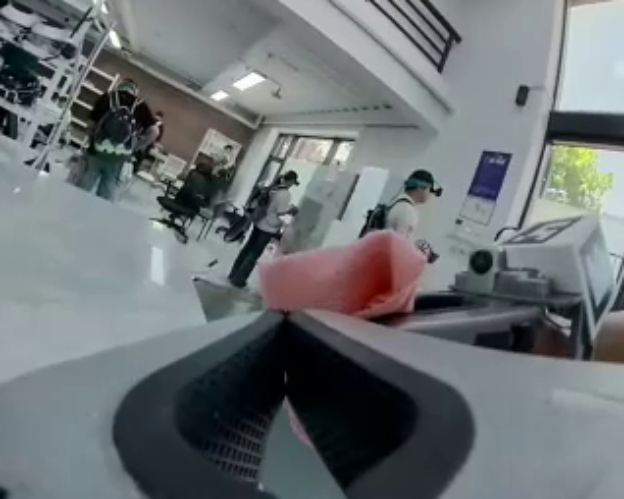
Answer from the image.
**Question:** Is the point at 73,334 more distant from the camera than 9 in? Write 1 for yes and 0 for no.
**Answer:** 1

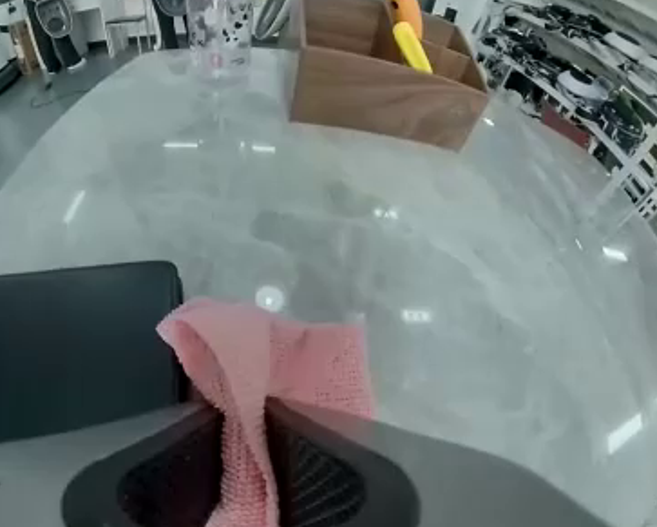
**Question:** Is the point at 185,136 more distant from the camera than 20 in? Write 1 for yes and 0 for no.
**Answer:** 0

